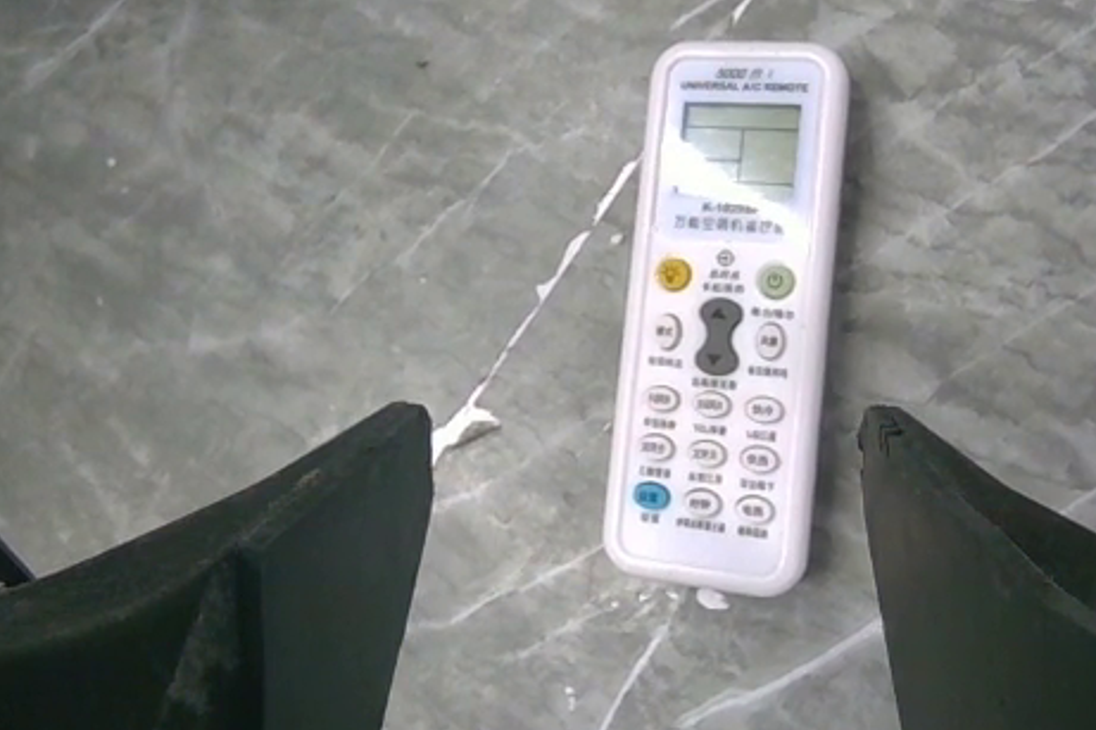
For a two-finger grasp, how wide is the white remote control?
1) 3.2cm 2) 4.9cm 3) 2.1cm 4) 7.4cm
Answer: 2) 4.9cm
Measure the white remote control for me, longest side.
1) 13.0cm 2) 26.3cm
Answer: 1) 13.0cm
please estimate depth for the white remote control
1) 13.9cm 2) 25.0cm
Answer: 2) 25.0cm
